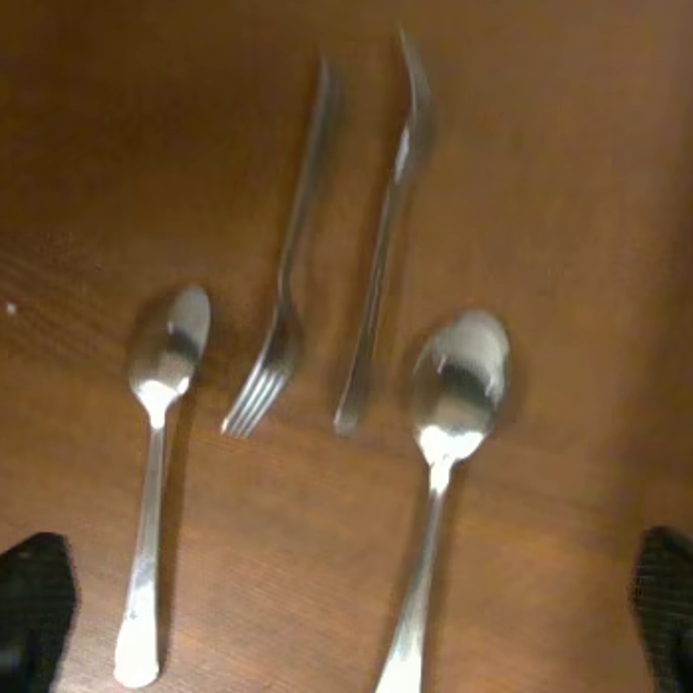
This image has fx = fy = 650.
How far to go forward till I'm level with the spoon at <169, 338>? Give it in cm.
About 21.8 centimetres.

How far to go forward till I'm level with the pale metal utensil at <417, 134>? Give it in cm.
About 25.8 centimetres.

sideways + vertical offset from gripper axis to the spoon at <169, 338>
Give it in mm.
95 millimetres left, then 70 millimetres down.

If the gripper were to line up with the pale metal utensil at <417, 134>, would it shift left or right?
Right.

